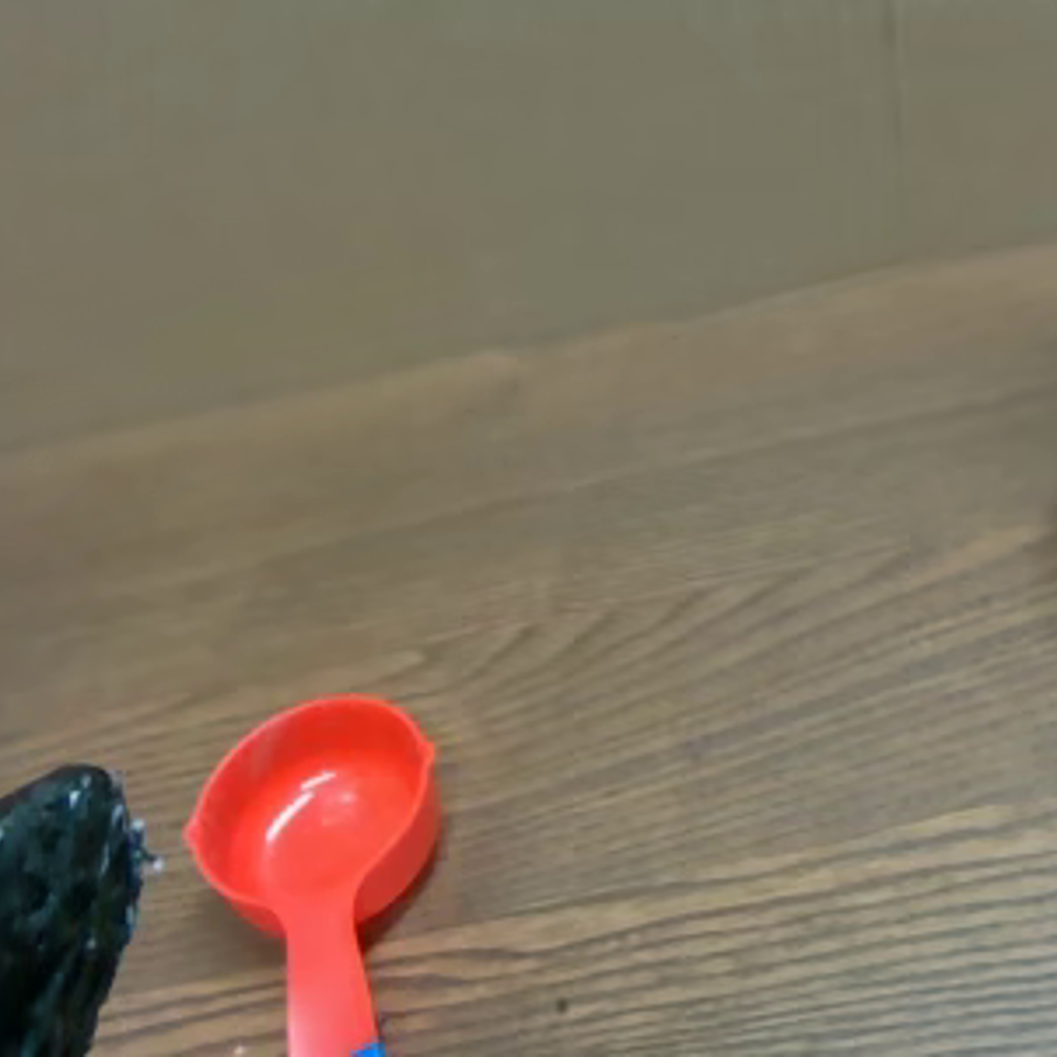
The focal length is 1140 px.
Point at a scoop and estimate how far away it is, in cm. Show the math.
Position in the image: (309, 831)
Edge pixels: (204, 876), (414, 876)
Size in pixels = 414 - 204 = 210 px
True size ≈ 5.3 cm
Depth = focal length × true size / size in pixels = 1140 × 5.3 / 210 = 28.8 cm
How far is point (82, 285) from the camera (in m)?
0.577
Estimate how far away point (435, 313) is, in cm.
60.5
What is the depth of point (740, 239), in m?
0.608
